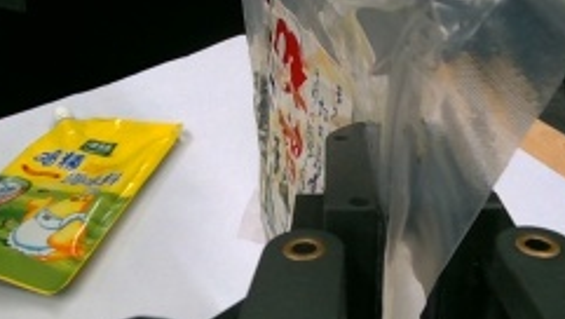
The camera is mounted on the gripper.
the point at (x=341, y=19) z distance from camera: 9.1 centimetres
farther of the point at (x=322, y=45) and the point at (x=521, y=221): the point at (x=521, y=221)
the point at (x=453, y=31) camera depth: 6.7 centimetres
range the point at (x=453, y=31) to the point at (x=113, y=144): 50.1 centimetres
sensor-to-point at (x=322, y=8) distance: 9.7 centimetres
the point at (x=113, y=144) camera range: 53.1 centimetres
